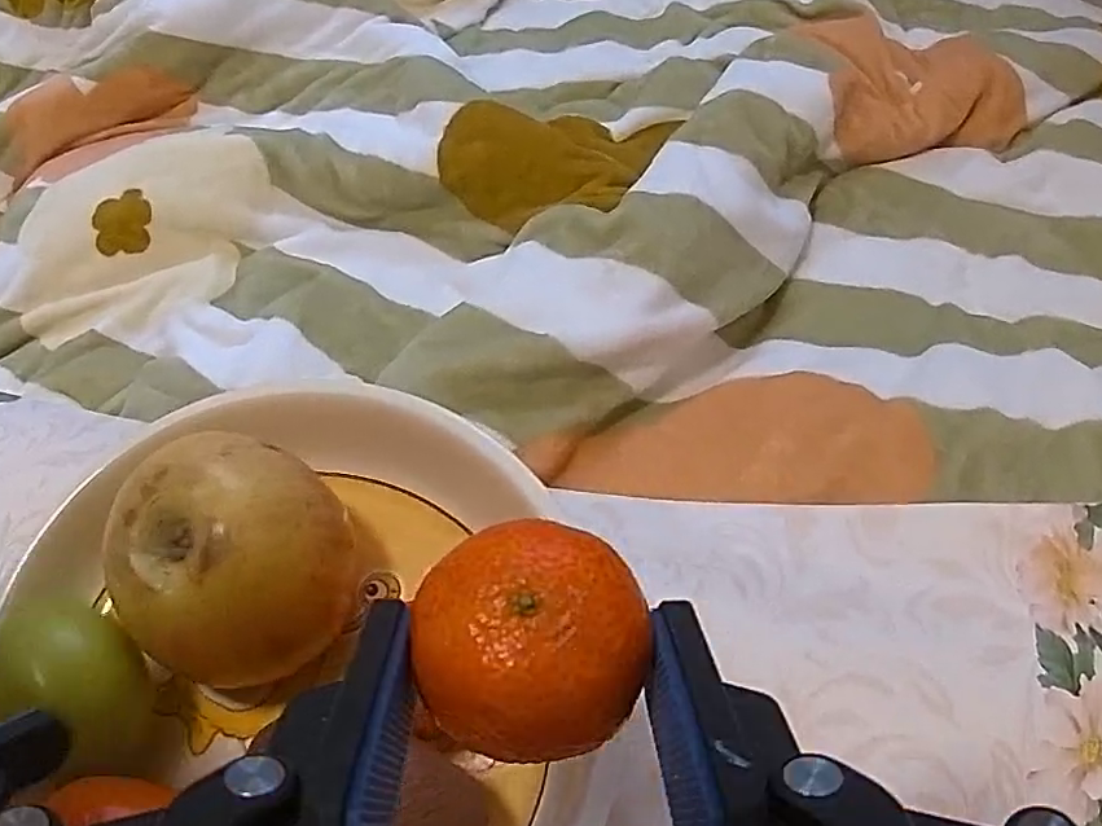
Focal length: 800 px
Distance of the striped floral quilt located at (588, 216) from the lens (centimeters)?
roughly 49.8 cm
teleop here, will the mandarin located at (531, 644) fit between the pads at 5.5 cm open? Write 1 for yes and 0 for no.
1
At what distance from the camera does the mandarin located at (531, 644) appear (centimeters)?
roughly 10.0 cm
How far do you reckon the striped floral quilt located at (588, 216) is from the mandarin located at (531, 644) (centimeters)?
roughly 43.2 cm
